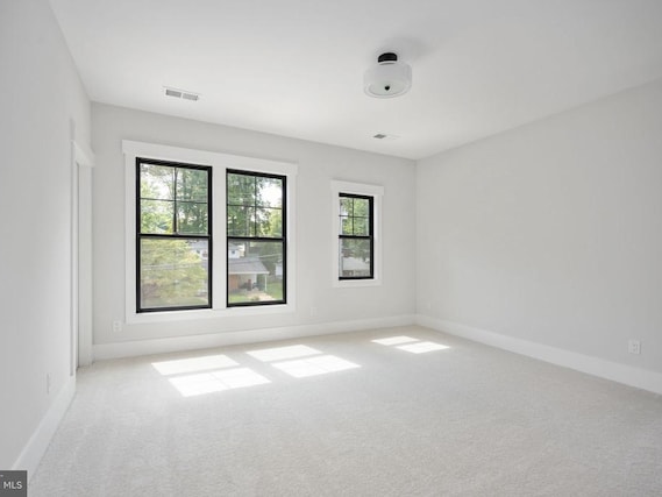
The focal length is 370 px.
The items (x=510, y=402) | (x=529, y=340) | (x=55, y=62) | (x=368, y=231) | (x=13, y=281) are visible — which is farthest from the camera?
(x=368, y=231)

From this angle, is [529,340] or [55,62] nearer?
[55,62]

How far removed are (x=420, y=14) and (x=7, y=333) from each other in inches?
122

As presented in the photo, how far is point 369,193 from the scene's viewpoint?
5907 millimetres

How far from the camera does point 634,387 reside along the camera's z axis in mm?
3571

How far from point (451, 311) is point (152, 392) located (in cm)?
423

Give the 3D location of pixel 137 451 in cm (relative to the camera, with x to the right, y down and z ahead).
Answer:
(-119, 125, 224)

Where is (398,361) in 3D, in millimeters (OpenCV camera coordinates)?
(760, 1280, 4216)

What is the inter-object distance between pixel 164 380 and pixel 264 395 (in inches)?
41.2

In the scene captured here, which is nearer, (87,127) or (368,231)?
(87,127)

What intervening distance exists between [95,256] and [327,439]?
10.5ft

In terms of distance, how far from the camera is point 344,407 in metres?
2.94

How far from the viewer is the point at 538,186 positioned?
4493 millimetres

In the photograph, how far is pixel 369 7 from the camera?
2487 millimetres

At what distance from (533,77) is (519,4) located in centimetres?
114

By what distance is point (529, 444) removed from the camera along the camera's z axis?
2.44 metres

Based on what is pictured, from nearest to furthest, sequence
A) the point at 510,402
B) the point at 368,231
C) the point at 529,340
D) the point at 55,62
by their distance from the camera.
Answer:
1. the point at 55,62
2. the point at 510,402
3. the point at 529,340
4. the point at 368,231

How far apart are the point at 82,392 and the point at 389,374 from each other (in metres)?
2.81

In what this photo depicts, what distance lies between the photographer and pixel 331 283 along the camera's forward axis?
218 inches

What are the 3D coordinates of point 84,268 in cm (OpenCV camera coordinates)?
(-262, 21, 383)

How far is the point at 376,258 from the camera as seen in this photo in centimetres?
602

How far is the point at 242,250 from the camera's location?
16.1ft

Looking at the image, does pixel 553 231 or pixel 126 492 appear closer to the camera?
pixel 126 492
